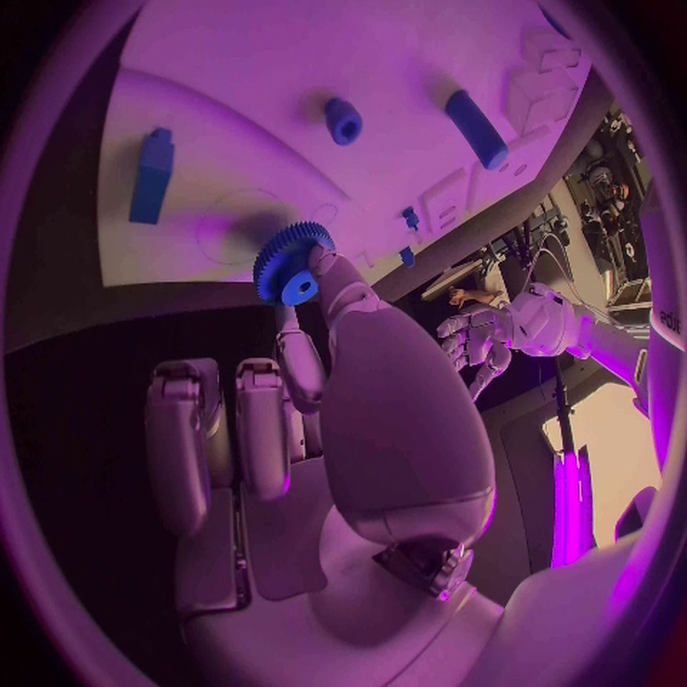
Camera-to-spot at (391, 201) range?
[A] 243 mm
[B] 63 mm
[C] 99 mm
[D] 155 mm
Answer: D
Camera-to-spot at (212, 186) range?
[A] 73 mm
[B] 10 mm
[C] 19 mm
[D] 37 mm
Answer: A
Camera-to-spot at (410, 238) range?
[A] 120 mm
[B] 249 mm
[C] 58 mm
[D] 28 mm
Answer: B
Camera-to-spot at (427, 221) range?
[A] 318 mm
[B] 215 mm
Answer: B
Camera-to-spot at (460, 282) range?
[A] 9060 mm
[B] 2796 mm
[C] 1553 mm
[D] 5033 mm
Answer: C
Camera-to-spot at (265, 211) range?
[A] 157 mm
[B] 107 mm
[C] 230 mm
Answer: B
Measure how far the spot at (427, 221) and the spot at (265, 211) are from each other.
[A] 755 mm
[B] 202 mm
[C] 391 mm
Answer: B
